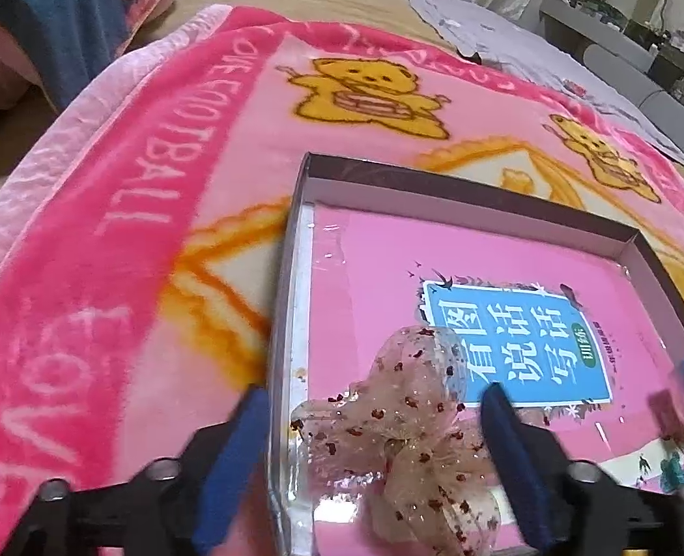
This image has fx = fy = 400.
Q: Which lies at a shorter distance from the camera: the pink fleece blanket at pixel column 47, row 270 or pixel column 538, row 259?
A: The pink fleece blanket at pixel column 47, row 270.
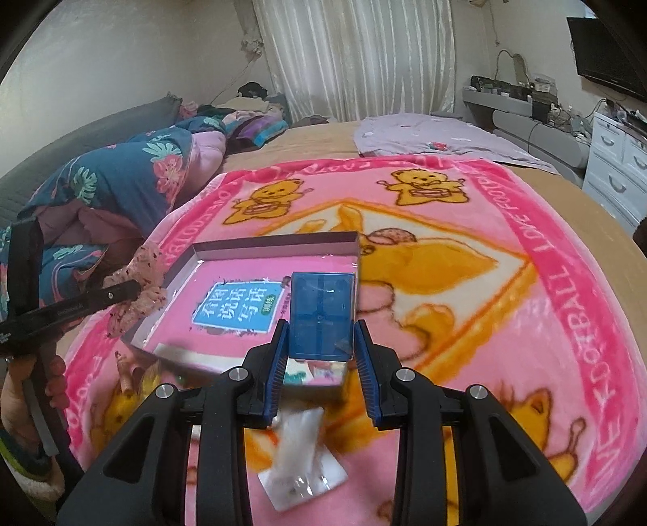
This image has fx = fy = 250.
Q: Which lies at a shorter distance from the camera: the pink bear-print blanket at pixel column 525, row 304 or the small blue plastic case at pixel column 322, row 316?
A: The small blue plastic case.
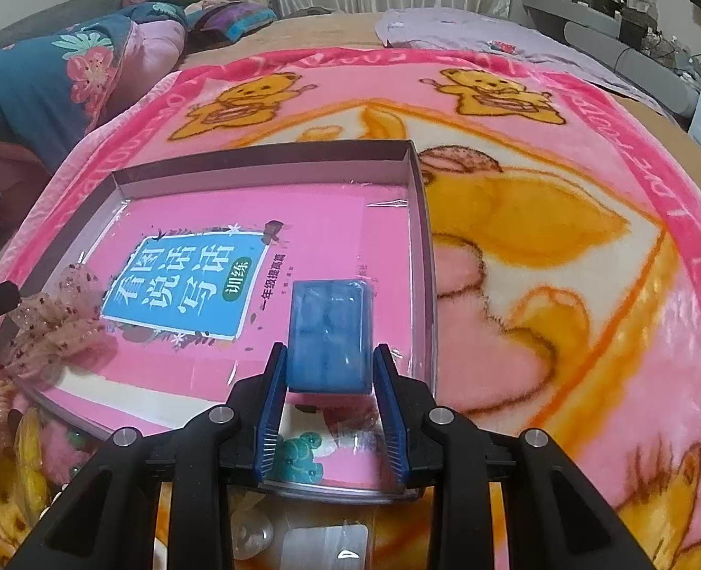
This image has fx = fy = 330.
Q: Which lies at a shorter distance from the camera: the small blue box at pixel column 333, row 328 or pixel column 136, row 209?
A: The small blue box at pixel column 333, row 328.
